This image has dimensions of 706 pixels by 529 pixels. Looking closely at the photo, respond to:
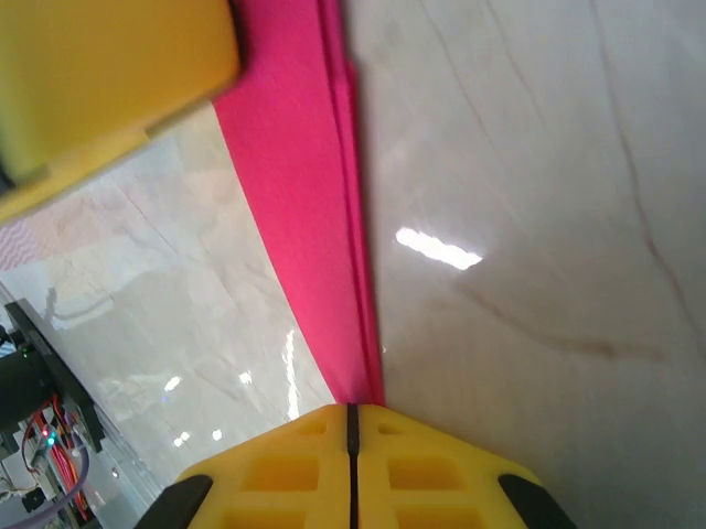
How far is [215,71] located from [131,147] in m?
0.018

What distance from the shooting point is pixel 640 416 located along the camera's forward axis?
2.10 inches

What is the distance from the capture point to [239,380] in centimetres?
13.3

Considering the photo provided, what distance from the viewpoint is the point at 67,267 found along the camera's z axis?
0.233 meters

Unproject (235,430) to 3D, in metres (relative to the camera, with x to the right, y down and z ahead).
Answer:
(-0.040, 0.058, 0.152)

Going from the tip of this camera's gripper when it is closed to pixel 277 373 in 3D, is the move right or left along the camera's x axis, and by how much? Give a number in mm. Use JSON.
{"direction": "left", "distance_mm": 20}

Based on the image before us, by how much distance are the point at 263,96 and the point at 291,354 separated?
6.0cm

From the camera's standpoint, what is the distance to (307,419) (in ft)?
0.269

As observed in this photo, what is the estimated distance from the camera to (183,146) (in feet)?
0.340

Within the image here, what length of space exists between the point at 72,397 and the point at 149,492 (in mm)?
110

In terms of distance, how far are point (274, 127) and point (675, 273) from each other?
62 mm

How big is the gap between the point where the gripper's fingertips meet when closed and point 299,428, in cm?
1.8

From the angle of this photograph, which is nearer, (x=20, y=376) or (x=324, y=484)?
(x=324, y=484)

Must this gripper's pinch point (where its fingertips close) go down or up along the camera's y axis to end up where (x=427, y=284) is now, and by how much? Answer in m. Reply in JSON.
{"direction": "up", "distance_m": 0.032}

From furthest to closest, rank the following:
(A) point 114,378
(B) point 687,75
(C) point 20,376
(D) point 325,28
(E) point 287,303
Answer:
(C) point 20,376 > (A) point 114,378 > (E) point 287,303 > (D) point 325,28 > (B) point 687,75

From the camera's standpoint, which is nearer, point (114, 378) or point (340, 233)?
point (340, 233)

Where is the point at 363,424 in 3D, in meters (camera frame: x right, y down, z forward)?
(0.003, 0.029, 0.080)

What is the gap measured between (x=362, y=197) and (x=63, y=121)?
0.141 ft

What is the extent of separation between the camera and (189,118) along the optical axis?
0.097 metres

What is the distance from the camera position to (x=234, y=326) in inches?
4.77

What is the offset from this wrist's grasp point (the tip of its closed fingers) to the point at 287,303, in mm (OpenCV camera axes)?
(-15, -27, 6)

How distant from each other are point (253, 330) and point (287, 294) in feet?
0.084

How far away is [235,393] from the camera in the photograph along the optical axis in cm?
13.9

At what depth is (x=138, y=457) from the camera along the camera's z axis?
11.95 inches

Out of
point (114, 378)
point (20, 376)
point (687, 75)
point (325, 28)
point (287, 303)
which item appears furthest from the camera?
point (20, 376)

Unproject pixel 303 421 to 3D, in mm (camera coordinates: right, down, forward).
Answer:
(-8, 29, 82)

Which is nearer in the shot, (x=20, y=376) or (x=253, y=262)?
(x=253, y=262)
